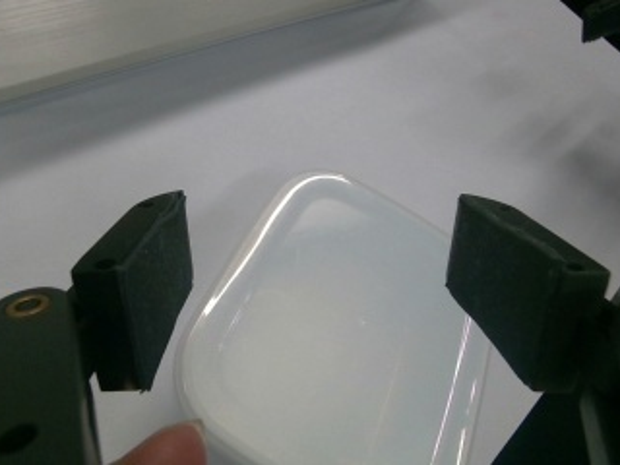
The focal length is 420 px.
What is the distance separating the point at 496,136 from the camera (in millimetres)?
352

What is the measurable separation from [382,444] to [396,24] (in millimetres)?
355

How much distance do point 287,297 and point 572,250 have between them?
0.318 feet

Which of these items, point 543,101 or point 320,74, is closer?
point 320,74

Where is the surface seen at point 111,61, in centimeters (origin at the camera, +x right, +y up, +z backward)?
(-11.9, 10.3, -24.4)

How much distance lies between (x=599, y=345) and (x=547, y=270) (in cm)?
1.5

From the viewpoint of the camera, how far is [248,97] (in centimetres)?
28.3

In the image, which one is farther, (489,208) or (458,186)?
(458,186)

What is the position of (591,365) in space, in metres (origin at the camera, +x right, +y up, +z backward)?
(0.050, -0.023, -0.076)

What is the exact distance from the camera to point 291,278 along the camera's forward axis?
15.9cm

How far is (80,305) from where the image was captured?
0.072 metres

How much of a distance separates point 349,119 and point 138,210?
0.770 feet

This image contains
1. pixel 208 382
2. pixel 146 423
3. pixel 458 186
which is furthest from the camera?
pixel 458 186

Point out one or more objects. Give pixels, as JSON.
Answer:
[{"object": "white box", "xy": [338, 328]}]

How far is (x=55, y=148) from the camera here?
22.0cm

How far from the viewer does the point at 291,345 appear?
148 mm

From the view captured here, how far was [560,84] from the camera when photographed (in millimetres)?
423

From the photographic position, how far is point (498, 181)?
1.073 ft
